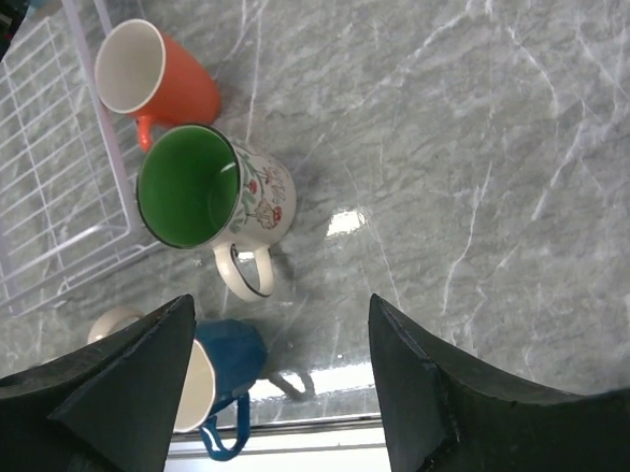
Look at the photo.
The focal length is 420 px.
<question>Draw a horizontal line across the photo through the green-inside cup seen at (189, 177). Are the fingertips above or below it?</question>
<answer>Below.</answer>
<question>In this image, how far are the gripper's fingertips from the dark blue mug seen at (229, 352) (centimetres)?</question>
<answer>21.7 centimeters.</answer>
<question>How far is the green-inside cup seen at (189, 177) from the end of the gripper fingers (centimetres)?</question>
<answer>28.3 centimeters.</answer>
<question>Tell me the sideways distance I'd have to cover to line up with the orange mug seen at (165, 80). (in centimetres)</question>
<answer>Left by 10.9 centimeters.</answer>
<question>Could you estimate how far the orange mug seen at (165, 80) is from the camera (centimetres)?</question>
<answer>36.4 centimeters.</answer>
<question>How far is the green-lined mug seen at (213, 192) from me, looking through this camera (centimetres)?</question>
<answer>43.8 centimeters.</answer>
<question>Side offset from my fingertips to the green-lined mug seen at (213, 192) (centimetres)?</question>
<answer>Left by 8.1 centimeters.</answer>
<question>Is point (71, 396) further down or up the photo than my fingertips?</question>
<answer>Down.</answer>
